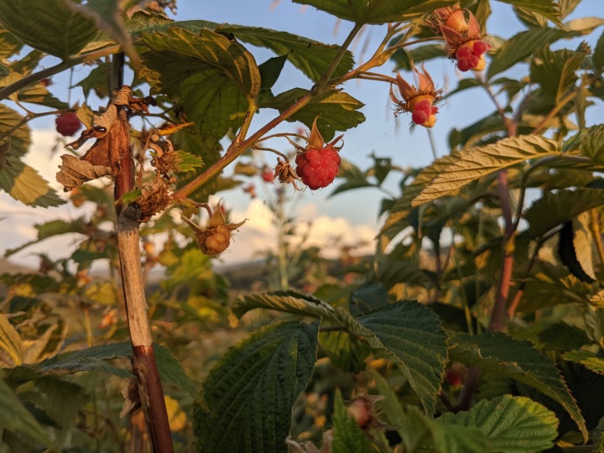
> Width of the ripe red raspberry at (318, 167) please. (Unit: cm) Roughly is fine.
about 2 cm
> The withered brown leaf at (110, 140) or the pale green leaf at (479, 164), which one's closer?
the withered brown leaf
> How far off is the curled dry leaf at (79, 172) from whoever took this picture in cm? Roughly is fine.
about 31 cm
